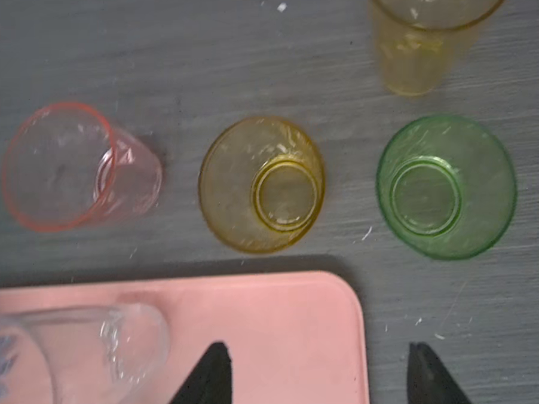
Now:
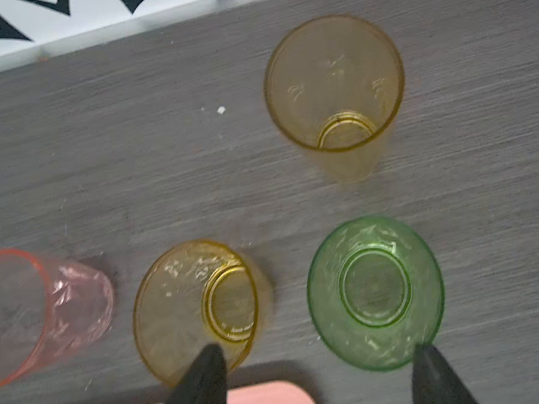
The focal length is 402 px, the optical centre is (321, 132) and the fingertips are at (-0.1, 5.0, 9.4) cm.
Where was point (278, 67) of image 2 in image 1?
out of view
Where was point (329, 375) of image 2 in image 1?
[370, 273]
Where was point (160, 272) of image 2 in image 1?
[224, 147]
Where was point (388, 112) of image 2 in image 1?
[490, 4]
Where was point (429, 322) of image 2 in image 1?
[484, 230]
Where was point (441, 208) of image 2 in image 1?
[501, 131]
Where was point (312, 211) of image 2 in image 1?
[368, 119]
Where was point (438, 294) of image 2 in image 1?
[508, 202]
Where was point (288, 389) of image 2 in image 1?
[331, 280]
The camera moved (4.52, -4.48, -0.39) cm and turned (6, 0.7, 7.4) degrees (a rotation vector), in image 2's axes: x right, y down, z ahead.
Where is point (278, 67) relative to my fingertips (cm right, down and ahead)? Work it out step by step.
Same point in image 1: out of view, so can't triangulate
Depth by eye ≈ 25.2 cm
Right of the camera ≈ -2.7 cm
Down from the camera ≈ -3.9 cm
Offset = (right, down, depth) - fingertips = (-2.7, -3.9, 25.2) - (-0.1, 5.0, 9.4) = (-2.6, -8.9, 15.8) cm
If I closed now, would that point be between the fingertips? no
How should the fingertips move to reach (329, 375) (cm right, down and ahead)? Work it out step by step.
Same point in image 1: (370, 273)
Lens distortion: small, but non-square pixels can throw off triangulation
Depth by eye ≈ 31.7 cm
Right of the camera ≈ 0.7 cm
Down from the camera ≈ 17.9 cm
Offset = (right, down, depth) - fingertips = (0.7, 17.9, 31.7) - (-0.1, 5.0, 9.4) = (0.8, 12.9, 22.3) cm
If I closed now, would that point be between the fingertips? no
